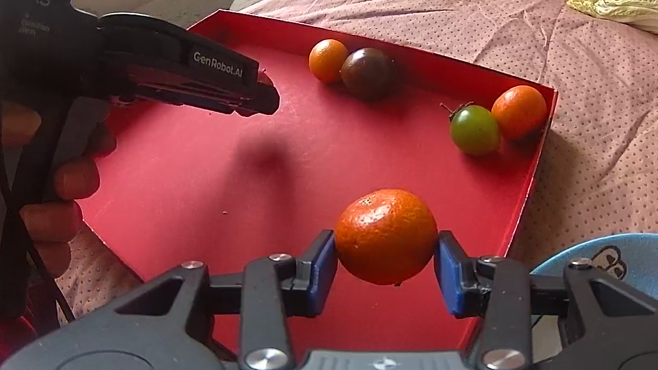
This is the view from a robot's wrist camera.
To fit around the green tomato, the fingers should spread 3 cm.
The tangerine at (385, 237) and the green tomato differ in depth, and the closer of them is the tangerine.
